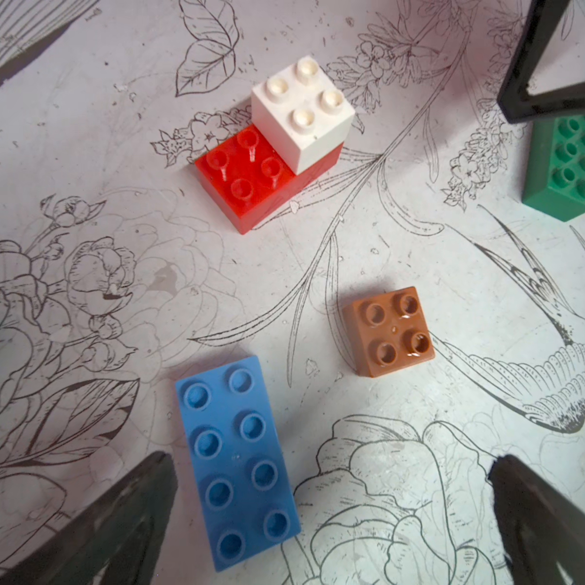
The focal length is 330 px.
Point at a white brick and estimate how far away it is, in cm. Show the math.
Location: (303, 114)
Edge pixels: (267, 139), (334, 85)
Size in pixels = √((334 − 267)² + (139 − 85)²) = 86 px
Real size ≈ 3.6 cm
Distance = focal length × real size ÷ size in pixels = 330 × 3.6 ÷ 86 = 13.8 cm
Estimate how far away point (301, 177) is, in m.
0.16
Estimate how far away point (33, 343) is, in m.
0.14
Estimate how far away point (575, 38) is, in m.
0.24
